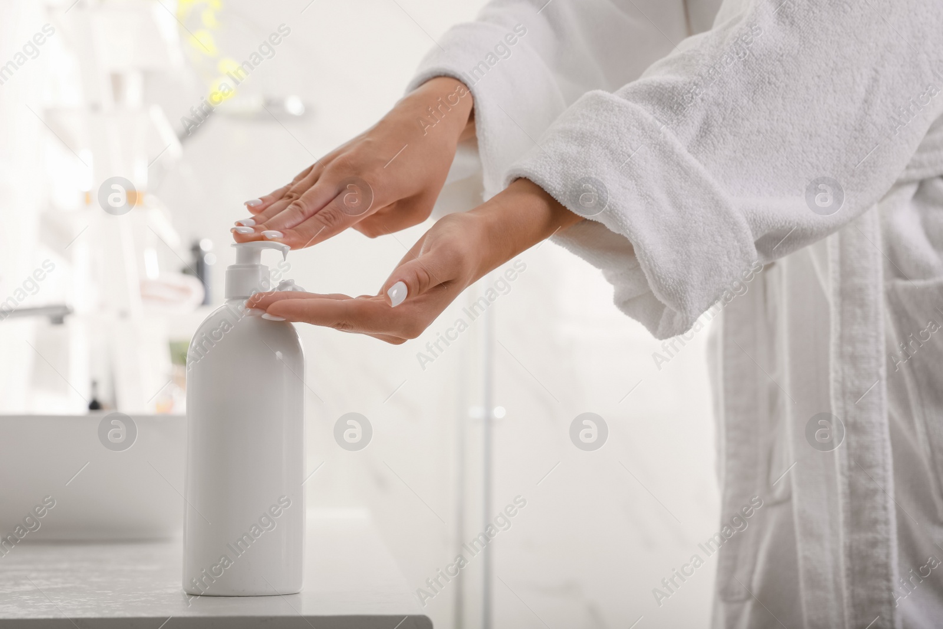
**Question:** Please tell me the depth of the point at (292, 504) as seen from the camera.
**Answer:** Its depth is about 614 mm.

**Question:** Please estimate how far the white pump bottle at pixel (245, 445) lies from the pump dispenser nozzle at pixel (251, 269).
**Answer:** Close to 110 mm.

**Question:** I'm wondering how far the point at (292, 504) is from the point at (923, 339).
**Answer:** Around 432 mm.

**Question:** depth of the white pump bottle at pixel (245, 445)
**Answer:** The camera is 605 mm from the white pump bottle at pixel (245, 445).

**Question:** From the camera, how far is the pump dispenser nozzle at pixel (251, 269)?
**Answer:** Roughly 637 mm from the viewpoint.

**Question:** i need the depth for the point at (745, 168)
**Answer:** Approximately 616 mm.

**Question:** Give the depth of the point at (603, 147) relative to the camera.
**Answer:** Somewhere near 592 mm.

